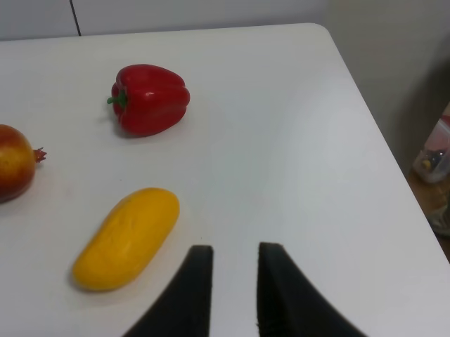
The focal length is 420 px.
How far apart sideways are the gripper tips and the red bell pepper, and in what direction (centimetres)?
8.6 centimetres left
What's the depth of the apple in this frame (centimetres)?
42.9 centimetres
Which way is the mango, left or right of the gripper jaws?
left
